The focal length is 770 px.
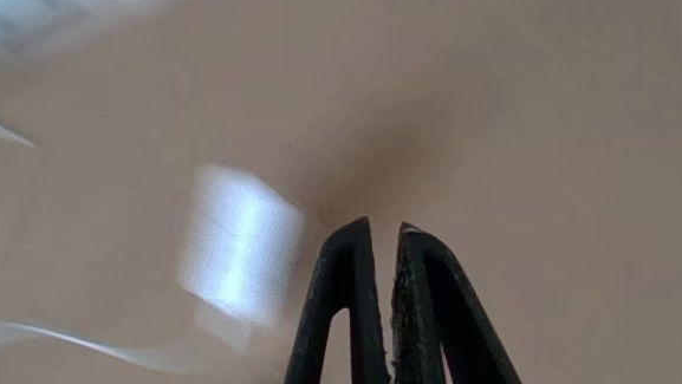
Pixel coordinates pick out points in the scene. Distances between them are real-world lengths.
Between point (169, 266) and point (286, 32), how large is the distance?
0.17m

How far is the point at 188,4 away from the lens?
1.691 ft

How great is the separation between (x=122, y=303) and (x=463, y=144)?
8.23 inches

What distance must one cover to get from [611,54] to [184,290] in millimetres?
279

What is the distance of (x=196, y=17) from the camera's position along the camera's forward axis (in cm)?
51.0

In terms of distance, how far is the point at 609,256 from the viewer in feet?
1.29

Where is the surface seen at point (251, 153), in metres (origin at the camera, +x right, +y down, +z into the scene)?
(-0.053, -0.022, 0.452)

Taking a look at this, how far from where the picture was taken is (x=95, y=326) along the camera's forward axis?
0.41 m

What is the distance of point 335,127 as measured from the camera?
1.494 ft

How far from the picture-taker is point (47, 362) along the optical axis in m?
0.40

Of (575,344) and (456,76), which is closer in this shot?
(575,344)

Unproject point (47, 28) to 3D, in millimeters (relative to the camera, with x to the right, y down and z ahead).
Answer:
(-196, -107, 522)

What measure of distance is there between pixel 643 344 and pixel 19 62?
0.42 m

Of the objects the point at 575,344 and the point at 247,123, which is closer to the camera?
the point at 575,344

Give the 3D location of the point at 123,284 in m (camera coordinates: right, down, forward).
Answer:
(-0.121, 0.051, 0.419)

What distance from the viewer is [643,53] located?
0.46 meters

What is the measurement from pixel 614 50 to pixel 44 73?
1.158 feet

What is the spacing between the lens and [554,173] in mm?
423

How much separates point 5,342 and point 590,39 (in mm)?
378

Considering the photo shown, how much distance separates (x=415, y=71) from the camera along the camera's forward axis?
0.47m
